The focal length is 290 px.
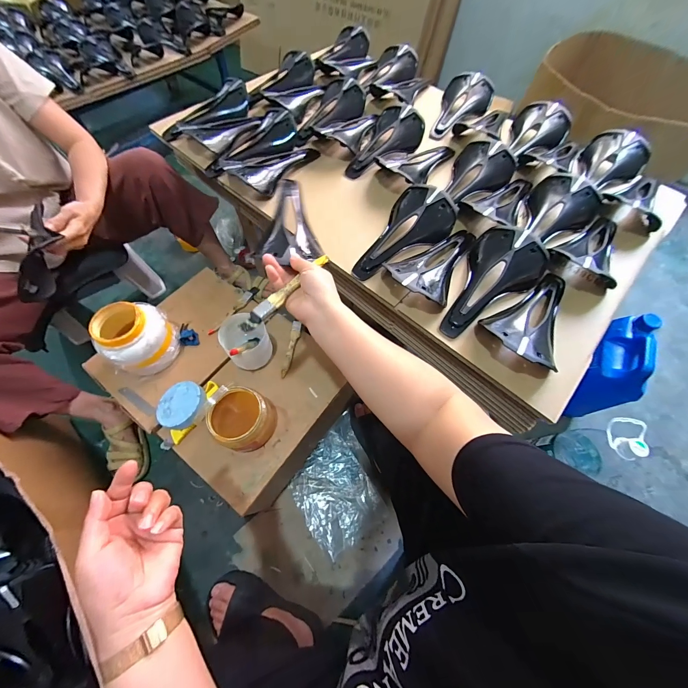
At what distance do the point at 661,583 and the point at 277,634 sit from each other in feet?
2.338

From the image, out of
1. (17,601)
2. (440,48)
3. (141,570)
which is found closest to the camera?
(141,570)

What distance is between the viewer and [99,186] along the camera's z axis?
0.616 meters

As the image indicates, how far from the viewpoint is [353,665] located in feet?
0.888

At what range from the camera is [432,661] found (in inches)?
8.71

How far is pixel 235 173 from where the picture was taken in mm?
592

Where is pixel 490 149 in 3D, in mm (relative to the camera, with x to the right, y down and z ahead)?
(321, -427, 640)

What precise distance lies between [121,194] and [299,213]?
1.587 ft

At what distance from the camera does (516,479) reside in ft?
0.735

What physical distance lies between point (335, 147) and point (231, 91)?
0.294 m

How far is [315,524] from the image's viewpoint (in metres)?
0.726

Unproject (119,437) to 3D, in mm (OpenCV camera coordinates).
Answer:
(-578, 241, 751)

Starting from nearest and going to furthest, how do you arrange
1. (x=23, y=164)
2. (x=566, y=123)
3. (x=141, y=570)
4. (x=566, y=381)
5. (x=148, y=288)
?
1. (x=141, y=570)
2. (x=566, y=381)
3. (x=23, y=164)
4. (x=566, y=123)
5. (x=148, y=288)

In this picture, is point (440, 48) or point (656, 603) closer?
point (656, 603)

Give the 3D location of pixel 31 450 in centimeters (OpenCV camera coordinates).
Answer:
(-62.7, 21.3, 58.6)

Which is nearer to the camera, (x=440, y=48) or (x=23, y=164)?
(x=23, y=164)

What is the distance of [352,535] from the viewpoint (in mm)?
719

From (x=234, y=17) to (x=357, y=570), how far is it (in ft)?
6.427

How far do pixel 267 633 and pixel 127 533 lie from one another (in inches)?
19.11

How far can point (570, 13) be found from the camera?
111.3 centimetres

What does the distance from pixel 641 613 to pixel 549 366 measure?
0.337 m

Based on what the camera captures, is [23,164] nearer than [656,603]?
No

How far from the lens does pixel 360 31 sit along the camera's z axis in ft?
2.817
